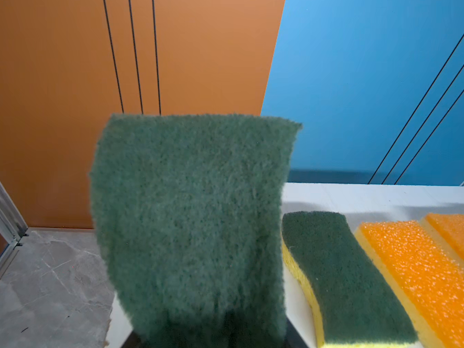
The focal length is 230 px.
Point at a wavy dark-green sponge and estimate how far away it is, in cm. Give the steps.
Pixel: (189, 176)
Edges: (101, 249), (281, 260)
Span in pixels = sqrt((281 - 101)**2 + (260 - 249)**2) = 180 px
Physical span ~ 6.3 cm
Depth = focal length * physical span / span in pixels = 230 * 6.3 / 180 = 8.1 cm
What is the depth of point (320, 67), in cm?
42.0
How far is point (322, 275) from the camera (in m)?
0.19
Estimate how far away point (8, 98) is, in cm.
43.5
